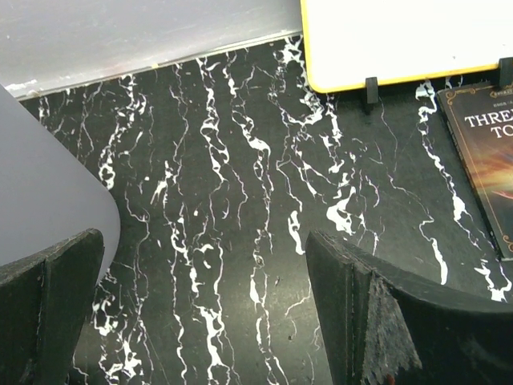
1. So, are my fingers currently left of the book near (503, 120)?
yes
2. Across the image, toward the book, which way does the whiteboard near (407, 40) need to go? Left or right?
right
3. Relative to where the book is in the frame, is the whiteboard near (407, 40) up or down?
up
